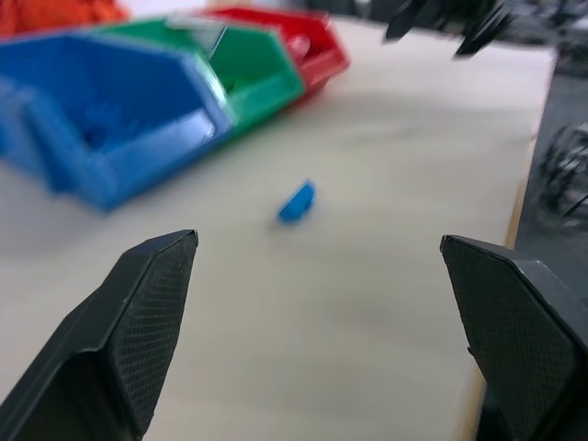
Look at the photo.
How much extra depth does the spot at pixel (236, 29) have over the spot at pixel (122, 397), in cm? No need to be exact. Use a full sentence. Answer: Along the optical axis, the spot at pixel (236, 29) is offset behind the spot at pixel (122, 397) by 32 cm.
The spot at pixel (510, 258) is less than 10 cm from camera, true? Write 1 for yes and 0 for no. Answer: 1
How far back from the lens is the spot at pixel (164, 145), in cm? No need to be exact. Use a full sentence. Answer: Judging by eye, the spot at pixel (164, 145) is 24 cm from the camera.
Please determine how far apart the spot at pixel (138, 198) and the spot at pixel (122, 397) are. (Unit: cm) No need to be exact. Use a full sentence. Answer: The spot at pixel (138, 198) and the spot at pixel (122, 397) sit about 23 cm from each other.
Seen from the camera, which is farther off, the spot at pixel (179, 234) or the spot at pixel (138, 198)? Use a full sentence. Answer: Comparing the spot at pixel (179, 234) with the spot at pixel (138, 198), the object at greater depth is the spot at pixel (138, 198).
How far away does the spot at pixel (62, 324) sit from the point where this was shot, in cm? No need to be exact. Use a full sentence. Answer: The spot at pixel (62, 324) sits 6 cm from the camera.
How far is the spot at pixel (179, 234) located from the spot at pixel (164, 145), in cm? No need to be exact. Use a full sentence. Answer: The 3D distance between the spot at pixel (179, 234) and the spot at pixel (164, 145) comes to 17 cm.
